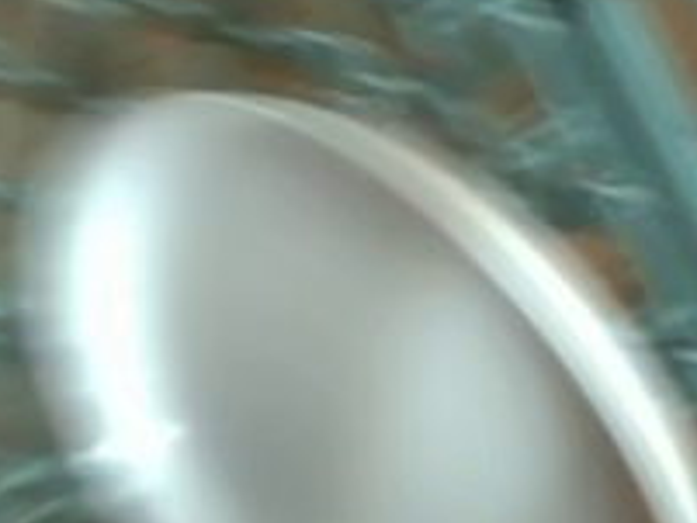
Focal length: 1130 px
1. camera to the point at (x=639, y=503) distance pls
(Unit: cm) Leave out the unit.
18.5
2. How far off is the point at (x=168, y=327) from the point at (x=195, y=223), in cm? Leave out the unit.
3.4
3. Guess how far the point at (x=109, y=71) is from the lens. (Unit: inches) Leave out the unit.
13.4
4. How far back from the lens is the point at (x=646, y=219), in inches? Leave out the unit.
13.9
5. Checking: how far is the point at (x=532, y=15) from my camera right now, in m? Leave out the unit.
0.359
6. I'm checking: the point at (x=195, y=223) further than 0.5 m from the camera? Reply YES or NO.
NO
